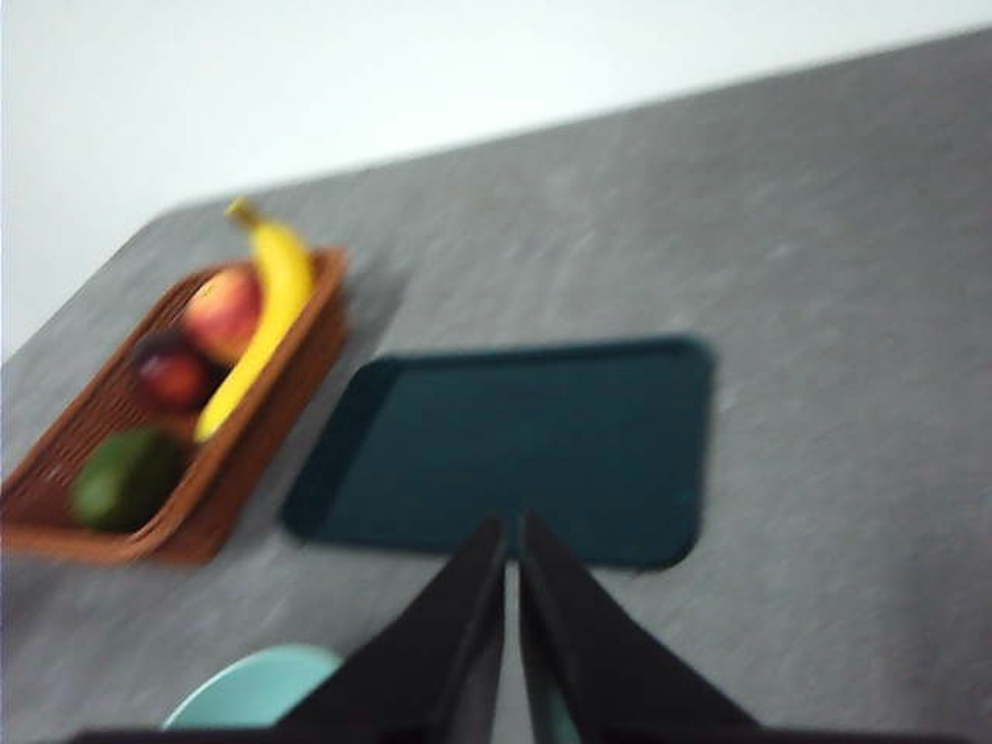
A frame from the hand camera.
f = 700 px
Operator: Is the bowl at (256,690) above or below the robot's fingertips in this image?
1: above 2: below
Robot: 2
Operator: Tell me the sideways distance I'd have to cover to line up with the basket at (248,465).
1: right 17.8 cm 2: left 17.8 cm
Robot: 2
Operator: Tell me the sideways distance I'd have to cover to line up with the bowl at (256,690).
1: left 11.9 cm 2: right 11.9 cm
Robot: 1
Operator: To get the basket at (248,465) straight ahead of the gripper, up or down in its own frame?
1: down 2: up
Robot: 1
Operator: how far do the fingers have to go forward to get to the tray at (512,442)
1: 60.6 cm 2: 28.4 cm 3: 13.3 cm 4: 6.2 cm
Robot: 2
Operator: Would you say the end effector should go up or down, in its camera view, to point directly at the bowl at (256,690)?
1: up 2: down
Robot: 2
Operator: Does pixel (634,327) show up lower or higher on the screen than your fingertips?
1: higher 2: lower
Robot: 1
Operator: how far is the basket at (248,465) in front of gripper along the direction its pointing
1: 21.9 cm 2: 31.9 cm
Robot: 2
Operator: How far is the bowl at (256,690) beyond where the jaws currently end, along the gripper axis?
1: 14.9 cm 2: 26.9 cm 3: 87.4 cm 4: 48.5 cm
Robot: 1
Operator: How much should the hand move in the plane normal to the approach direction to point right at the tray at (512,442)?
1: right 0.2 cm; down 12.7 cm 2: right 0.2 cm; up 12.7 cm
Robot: 1
